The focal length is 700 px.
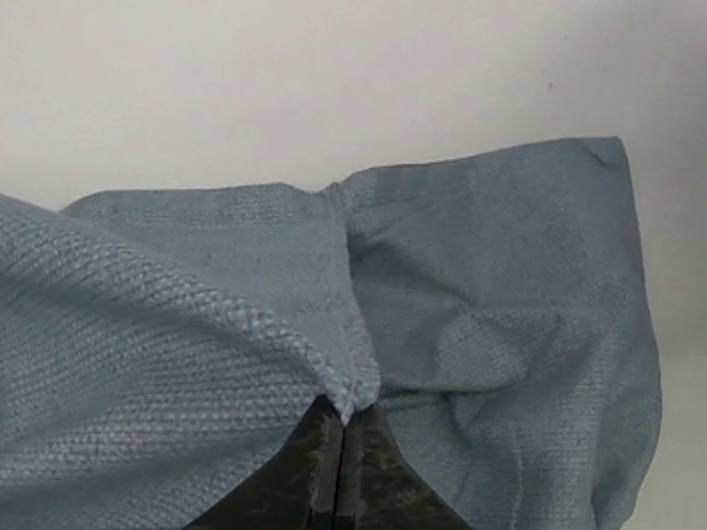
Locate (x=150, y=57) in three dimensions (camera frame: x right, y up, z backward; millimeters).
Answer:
(-114, 116, -410)

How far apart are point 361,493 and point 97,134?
34.4 cm

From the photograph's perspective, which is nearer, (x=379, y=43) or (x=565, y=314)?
(x=565, y=314)

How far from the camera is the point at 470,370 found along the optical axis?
0.958ft

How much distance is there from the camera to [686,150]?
1.460 ft

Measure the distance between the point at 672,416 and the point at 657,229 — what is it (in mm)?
115

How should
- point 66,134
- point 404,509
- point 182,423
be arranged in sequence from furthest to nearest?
1. point 66,134
2. point 182,423
3. point 404,509

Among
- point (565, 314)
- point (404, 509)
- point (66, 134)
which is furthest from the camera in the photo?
point (66, 134)

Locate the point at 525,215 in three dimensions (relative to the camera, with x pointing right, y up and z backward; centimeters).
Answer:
(7.9, 2.2, -32.0)

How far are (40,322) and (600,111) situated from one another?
1.162 ft

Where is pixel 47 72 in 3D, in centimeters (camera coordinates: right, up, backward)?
(-16.7, 10.4, -39.8)

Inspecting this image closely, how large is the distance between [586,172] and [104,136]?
0.252 metres

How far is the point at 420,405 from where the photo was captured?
0.304 metres

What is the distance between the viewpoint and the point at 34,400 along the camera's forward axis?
244 mm

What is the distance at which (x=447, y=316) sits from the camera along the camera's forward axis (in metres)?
0.304

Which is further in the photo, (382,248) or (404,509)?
(382,248)

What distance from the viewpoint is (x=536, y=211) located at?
0.319m

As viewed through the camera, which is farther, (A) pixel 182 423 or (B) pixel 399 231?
(B) pixel 399 231

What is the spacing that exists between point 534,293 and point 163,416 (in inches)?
6.85

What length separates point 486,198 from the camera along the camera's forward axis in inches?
12.88

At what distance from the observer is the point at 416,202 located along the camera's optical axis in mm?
326

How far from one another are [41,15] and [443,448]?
1.069 ft

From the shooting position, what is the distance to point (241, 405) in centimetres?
18.2
